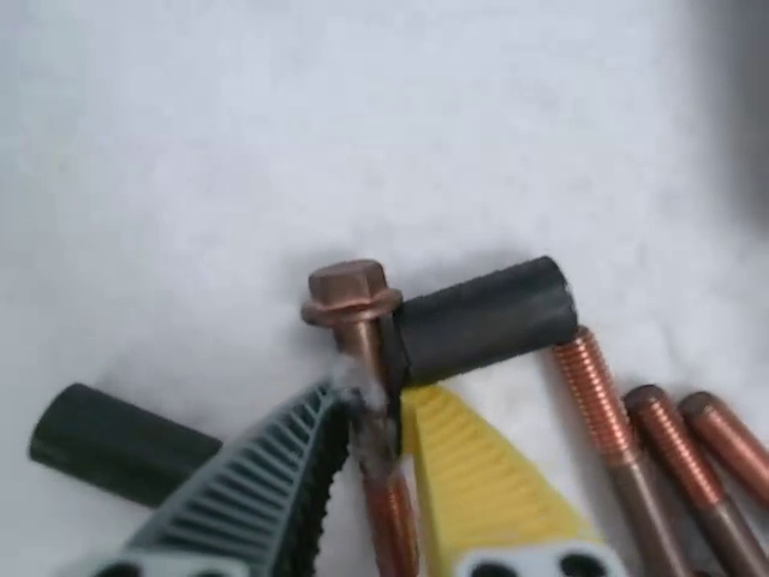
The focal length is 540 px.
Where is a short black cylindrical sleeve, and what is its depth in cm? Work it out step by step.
Location: (481, 317)
Edges: (399, 346), (570, 294)
Span in the image = √((570 − 399)² + (346 − 294)²) = 179 px
Physical span ≈ 3.6 cm
Depth = focal length × physical span / span in the image = 540 × 3.6 / 179 = 10.9 cm
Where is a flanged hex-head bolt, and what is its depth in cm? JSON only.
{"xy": [350, 295], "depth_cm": 10.5}
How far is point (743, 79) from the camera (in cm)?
11.9
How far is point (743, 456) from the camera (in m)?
0.117
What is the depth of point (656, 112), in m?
0.121
